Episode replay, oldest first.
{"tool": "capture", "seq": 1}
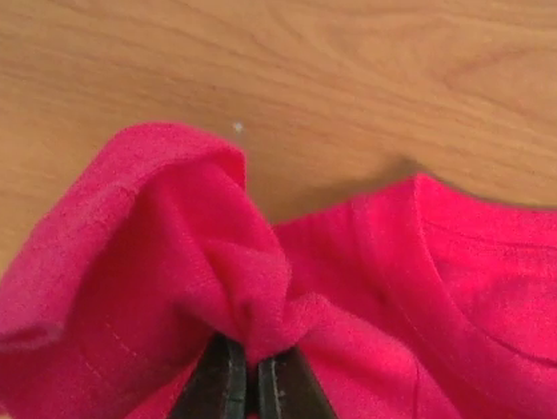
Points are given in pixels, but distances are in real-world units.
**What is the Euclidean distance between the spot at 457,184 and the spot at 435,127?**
roughly 0.026 meters

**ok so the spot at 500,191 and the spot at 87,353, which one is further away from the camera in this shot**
the spot at 500,191

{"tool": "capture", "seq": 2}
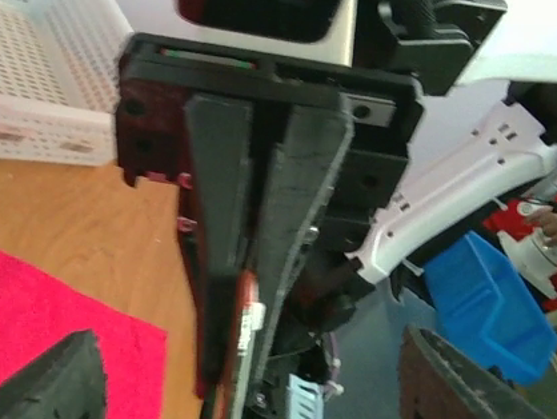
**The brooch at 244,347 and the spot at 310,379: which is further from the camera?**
the spot at 310,379

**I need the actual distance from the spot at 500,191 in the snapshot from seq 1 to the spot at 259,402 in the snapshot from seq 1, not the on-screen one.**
roughly 0.186 meters

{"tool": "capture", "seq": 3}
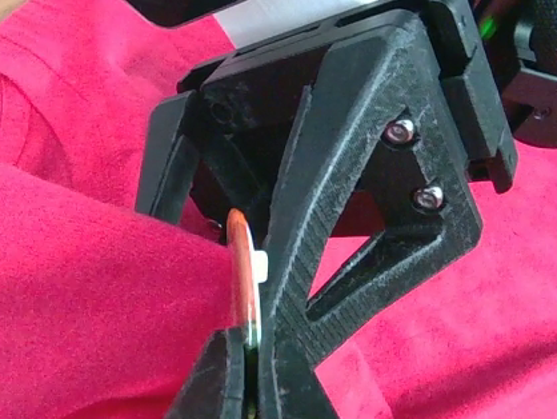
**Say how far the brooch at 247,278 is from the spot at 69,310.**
roughly 0.072 meters

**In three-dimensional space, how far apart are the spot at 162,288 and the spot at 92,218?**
roughly 0.028 meters

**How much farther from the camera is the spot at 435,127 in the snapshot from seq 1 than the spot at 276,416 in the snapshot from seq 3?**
0.162 meters

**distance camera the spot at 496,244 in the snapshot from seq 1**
roughly 0.231 meters

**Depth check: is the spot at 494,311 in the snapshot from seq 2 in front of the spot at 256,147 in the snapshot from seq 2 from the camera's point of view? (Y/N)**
N

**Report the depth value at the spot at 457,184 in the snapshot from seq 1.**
roughly 0.227 meters

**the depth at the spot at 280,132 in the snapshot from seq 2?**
roughly 0.163 meters

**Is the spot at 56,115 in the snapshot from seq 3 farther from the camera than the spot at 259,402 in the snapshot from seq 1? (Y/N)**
Y

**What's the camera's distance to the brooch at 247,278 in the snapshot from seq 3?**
roughly 0.094 meters

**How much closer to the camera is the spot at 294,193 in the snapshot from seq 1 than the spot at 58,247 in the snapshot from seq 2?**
0.240 meters

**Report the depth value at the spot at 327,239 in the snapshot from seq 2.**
roughly 0.205 meters

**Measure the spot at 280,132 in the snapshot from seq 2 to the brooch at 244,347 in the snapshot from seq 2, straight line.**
roughly 0.070 meters

